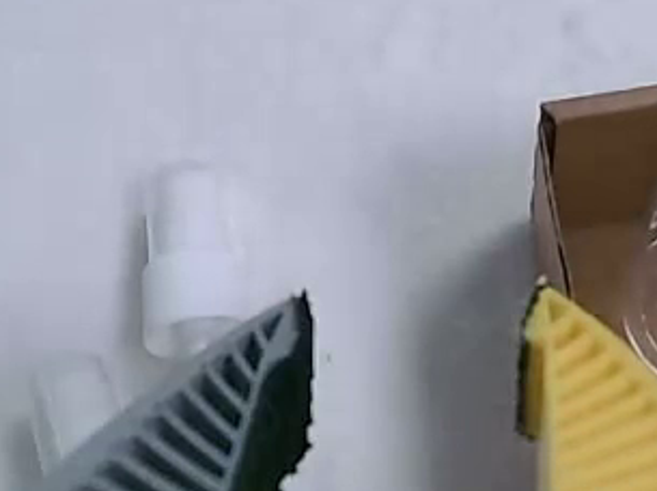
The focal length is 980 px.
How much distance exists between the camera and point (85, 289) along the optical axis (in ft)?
0.796

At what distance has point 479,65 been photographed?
256 millimetres

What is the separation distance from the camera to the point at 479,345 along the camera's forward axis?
0.750ft

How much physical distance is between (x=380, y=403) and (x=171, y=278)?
56mm

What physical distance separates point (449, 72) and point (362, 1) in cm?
3.3

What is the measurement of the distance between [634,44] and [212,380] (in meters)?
0.183

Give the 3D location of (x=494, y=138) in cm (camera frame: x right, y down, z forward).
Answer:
(4.2, -2.7, 24.8)

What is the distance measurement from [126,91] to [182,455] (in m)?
0.176

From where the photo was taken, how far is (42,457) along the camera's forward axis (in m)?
0.222

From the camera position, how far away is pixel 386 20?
0.865 feet

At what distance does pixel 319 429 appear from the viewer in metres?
0.225

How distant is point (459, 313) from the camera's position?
9.12 inches

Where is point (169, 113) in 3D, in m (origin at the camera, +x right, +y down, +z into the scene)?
(-0.042, -0.035, 0.259)

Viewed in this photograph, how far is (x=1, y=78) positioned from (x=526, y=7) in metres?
0.144

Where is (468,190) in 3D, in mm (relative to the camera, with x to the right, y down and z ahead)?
(35, -14, 243)

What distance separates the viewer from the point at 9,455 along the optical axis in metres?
0.230

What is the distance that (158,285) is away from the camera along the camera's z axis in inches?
9.06
